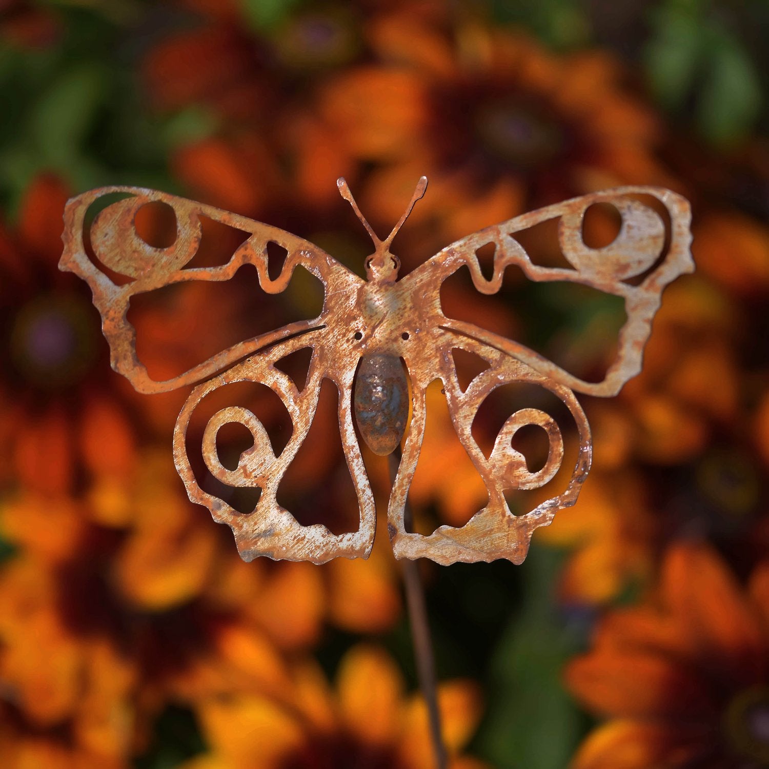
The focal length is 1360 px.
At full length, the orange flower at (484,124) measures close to 9.4 cm.
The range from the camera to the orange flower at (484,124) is 38.3 cm.
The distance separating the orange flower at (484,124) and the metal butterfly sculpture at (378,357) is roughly 13.0 cm.
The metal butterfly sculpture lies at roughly 27.5 cm from the camera.
